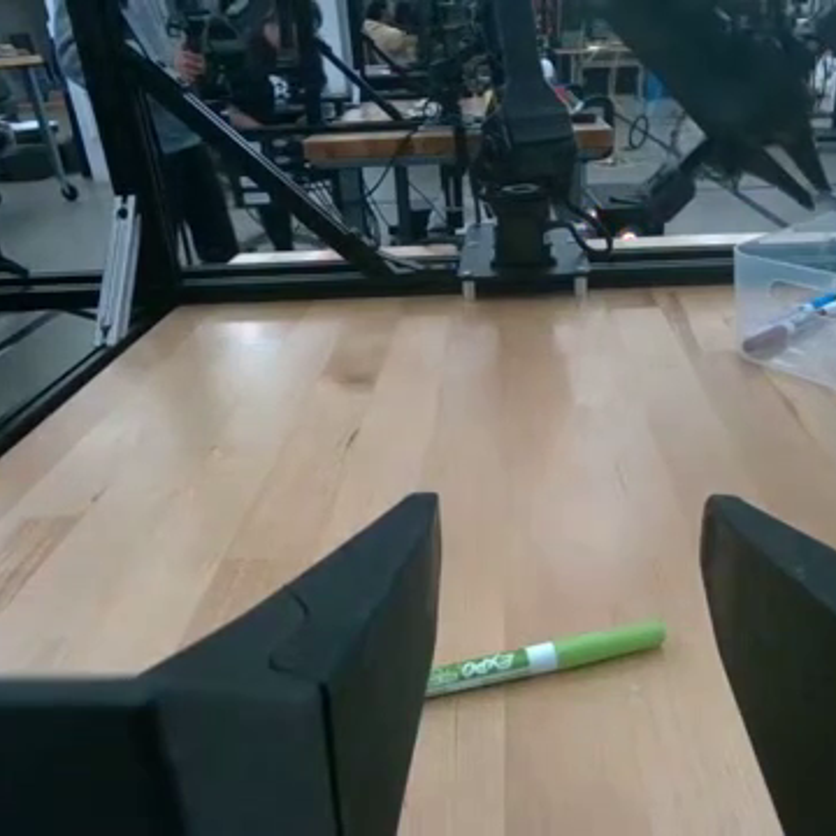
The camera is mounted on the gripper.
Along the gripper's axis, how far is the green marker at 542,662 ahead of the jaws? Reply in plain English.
152 mm or so.

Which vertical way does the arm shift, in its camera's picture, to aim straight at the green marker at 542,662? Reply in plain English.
Down.

